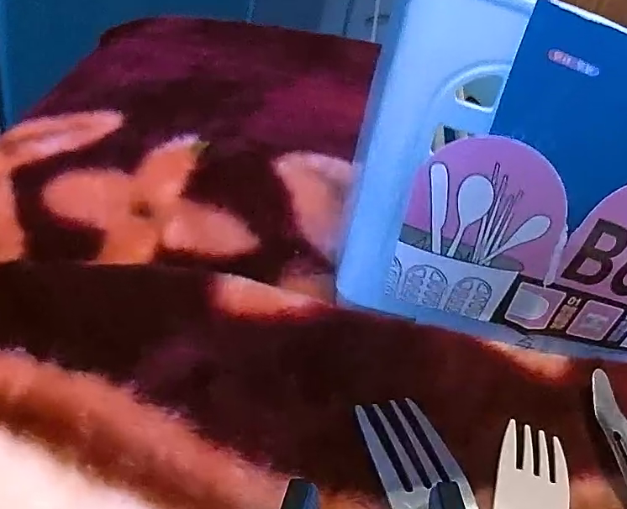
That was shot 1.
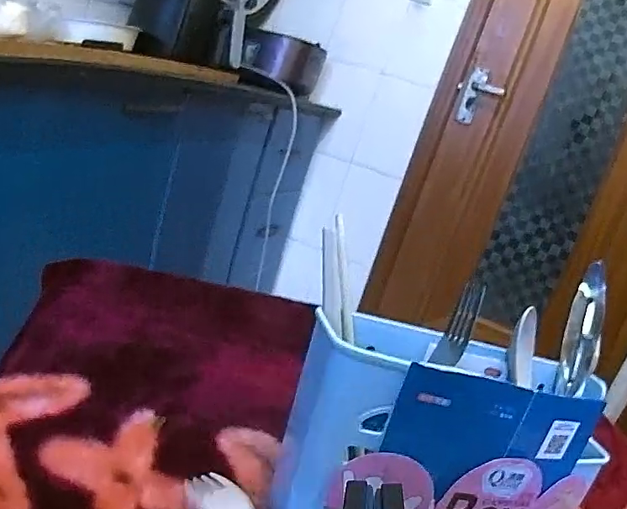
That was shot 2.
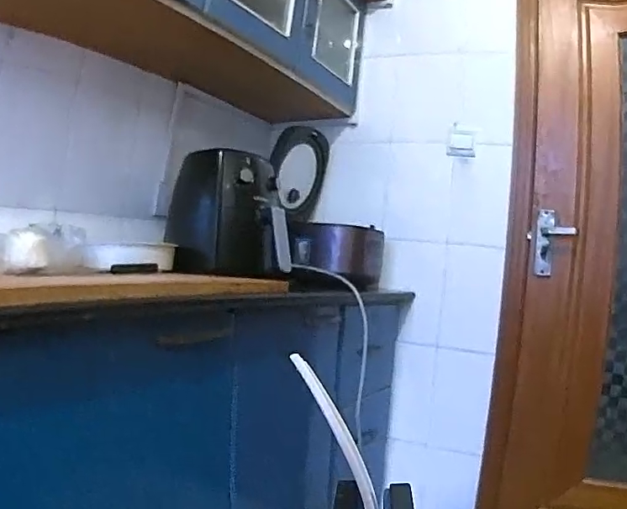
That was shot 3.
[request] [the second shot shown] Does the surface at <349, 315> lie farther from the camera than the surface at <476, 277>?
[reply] nope
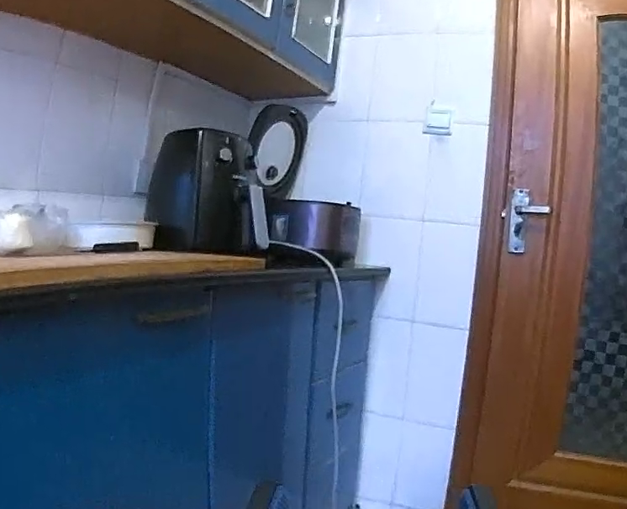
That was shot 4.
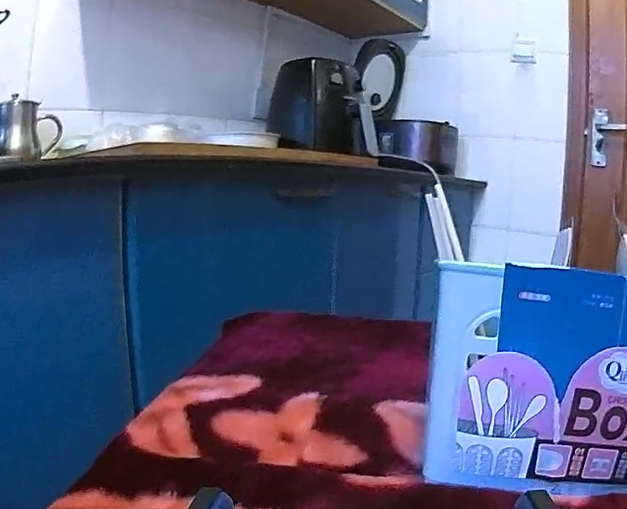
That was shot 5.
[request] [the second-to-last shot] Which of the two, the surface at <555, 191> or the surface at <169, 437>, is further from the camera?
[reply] surface at <555, 191>
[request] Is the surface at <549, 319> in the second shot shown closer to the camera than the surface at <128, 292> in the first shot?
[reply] nope
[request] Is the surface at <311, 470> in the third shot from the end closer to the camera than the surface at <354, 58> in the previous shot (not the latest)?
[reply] yep
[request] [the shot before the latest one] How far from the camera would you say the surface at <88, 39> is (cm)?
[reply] 109.3
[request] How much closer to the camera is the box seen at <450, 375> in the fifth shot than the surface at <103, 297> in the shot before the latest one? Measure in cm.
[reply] 35.7
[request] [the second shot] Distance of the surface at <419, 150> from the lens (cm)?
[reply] 150.9
